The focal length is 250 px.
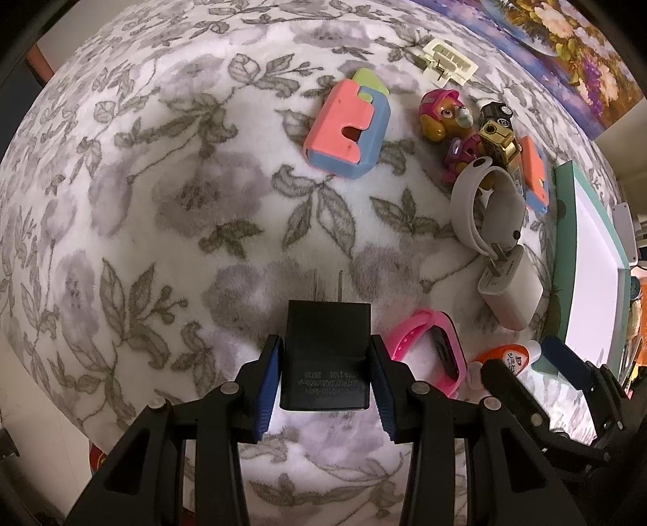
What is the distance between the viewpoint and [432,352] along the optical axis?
0.138 m

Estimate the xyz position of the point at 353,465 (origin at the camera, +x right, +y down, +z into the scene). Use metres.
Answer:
(0.020, 0.121, 0.127)

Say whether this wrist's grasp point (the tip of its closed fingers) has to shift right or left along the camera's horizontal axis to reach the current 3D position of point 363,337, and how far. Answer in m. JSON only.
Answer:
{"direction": "right", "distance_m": 0.018}

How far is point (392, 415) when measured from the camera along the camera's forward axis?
0.225 ft

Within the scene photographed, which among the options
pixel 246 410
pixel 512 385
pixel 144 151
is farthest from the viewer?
pixel 144 151

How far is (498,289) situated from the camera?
120 mm

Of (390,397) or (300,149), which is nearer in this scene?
(390,397)

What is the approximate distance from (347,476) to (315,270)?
137 millimetres

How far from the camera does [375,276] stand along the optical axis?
0.137 m

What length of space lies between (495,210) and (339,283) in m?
0.117

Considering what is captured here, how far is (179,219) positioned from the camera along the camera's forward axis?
127 millimetres

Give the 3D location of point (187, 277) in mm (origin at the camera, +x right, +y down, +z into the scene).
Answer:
(-77, 0, 126)

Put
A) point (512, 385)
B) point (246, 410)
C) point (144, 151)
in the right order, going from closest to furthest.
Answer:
1. point (246, 410)
2. point (512, 385)
3. point (144, 151)

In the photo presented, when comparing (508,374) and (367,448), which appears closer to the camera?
(508,374)

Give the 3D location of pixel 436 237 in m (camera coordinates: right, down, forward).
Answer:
(0.072, -0.026, 0.144)

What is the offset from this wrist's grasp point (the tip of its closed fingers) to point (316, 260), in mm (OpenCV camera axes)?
(-3, -44, 4)

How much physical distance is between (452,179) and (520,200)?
0.049 m

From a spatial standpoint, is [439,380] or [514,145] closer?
[514,145]

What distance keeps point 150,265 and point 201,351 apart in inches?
2.37

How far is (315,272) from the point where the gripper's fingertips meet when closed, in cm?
3.8

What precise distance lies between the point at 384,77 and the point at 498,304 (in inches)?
7.56

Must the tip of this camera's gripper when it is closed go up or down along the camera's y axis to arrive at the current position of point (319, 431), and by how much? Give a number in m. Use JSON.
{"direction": "down", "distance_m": 0.055}

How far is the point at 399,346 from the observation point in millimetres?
123

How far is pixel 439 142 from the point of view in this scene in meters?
0.150

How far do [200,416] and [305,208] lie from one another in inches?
4.50

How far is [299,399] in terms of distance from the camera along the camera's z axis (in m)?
0.098

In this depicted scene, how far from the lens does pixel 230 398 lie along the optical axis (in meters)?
0.070
